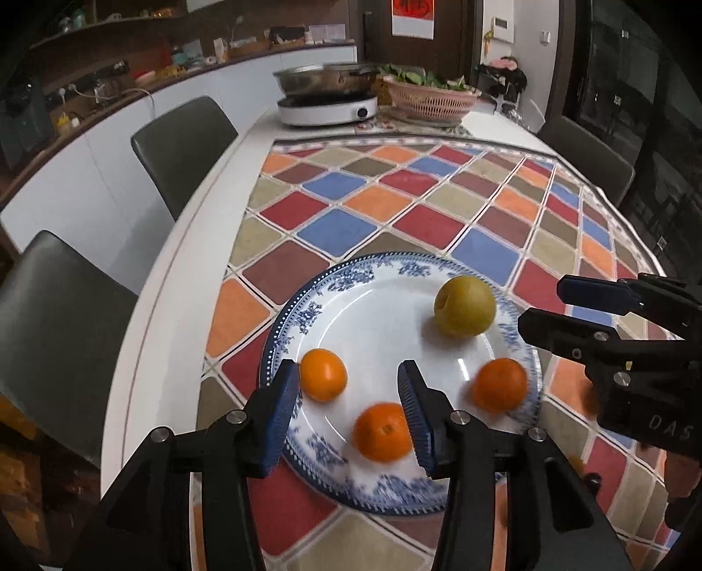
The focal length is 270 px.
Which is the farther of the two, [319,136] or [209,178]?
[319,136]

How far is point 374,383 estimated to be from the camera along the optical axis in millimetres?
190

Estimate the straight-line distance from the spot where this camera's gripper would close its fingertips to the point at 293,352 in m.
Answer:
0.081

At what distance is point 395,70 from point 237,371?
0.765 metres

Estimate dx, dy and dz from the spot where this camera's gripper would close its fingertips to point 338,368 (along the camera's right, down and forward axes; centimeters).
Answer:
(-0.6, 1.2, 4.7)

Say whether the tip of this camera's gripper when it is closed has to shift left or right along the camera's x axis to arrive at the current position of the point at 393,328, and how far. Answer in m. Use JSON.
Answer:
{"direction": "right", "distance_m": 0.037}

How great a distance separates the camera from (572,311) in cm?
21.6

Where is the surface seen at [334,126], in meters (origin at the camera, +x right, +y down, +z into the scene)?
(-0.030, -0.398, 0.534)

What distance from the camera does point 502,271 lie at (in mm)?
251

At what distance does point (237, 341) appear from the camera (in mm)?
218

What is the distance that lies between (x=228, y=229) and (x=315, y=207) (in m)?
0.115

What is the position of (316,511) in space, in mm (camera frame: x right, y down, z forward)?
(-21, 141, 137)

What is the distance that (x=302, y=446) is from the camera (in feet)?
0.511

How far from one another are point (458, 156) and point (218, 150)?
2.087 feet

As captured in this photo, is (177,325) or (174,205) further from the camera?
(174,205)

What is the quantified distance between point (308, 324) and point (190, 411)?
125 millimetres

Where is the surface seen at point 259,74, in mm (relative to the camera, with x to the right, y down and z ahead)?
(-545, -1387, 1168)

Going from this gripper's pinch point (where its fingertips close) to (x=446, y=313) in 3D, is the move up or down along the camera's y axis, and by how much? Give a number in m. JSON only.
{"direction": "up", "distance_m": 0.024}

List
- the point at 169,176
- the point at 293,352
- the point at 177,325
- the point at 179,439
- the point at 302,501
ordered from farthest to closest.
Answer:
the point at 169,176 > the point at 177,325 > the point at 293,352 > the point at 302,501 > the point at 179,439

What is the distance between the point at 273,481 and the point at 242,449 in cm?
11.7

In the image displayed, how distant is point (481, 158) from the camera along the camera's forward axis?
42.3cm

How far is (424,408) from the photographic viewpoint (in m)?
0.085

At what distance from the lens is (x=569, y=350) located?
0.081 metres

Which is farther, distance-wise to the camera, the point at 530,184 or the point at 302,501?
the point at 530,184

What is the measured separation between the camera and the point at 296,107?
0.485m

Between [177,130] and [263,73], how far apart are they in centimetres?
116.7

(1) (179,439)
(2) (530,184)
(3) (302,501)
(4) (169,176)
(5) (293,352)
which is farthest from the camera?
(4) (169,176)
